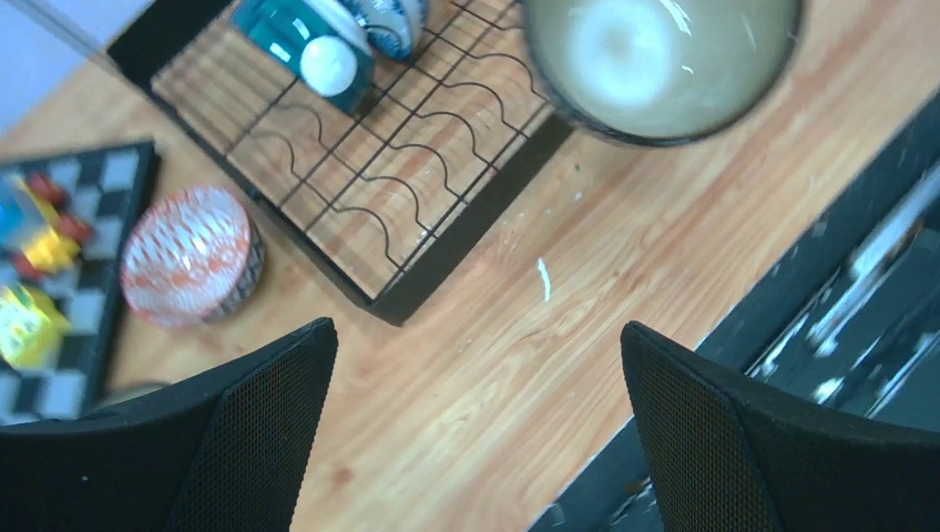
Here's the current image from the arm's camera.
(1) nearest to the jaws — the patterned bowl located at (194, 249) or the dark bowl located at (543, 47)?
Solution: dark bowl
